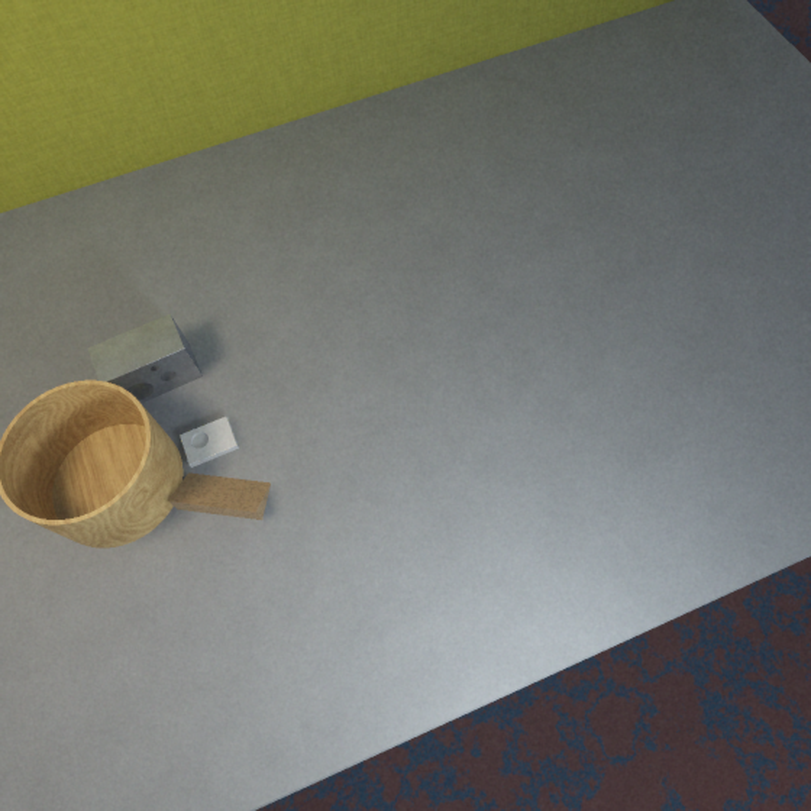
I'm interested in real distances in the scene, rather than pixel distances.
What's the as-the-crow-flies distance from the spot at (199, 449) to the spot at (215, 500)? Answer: 8 centimetres.
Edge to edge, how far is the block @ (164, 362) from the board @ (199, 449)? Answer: 7 centimetres.
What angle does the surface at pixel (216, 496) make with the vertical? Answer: 55°.
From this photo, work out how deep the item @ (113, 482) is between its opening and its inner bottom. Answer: 11 centimetres.
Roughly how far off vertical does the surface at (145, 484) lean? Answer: 0°.
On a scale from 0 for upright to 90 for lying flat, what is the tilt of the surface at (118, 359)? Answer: 90°.
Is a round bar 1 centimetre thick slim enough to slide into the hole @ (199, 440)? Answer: Yep.
